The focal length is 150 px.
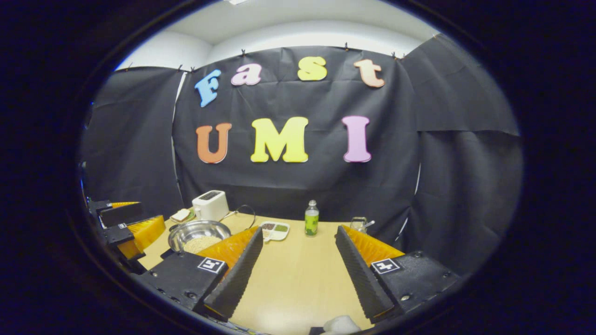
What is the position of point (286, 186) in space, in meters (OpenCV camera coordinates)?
(-0.078, 0.104, 0.896)

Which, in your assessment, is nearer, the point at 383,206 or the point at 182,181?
the point at 383,206

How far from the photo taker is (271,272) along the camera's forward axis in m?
0.417

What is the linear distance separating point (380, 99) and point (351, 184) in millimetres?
629

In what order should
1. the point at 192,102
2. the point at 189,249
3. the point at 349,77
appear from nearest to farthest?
1. the point at 189,249
2. the point at 349,77
3. the point at 192,102

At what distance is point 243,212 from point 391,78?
1.444 metres

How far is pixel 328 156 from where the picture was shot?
2.762 ft

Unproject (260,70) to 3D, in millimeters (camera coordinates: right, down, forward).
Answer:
(-280, -805, 806)

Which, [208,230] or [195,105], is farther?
[195,105]

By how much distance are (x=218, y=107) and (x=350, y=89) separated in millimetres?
892

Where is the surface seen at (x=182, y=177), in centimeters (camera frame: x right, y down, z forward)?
(-96.1, 6.3, 94.8)

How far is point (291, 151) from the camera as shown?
2.870 feet

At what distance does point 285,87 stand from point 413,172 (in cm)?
102.3

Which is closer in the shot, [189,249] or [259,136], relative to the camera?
[189,249]

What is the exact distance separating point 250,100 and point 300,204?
0.831m

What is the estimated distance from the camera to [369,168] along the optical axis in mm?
815

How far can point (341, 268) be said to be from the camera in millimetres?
432

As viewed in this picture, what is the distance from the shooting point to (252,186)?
0.907 metres

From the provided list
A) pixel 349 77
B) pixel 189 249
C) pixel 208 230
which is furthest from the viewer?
pixel 349 77

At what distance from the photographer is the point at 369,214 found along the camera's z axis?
0.854m

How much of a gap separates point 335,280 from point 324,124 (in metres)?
0.864

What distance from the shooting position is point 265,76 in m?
0.820

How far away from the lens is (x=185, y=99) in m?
0.841
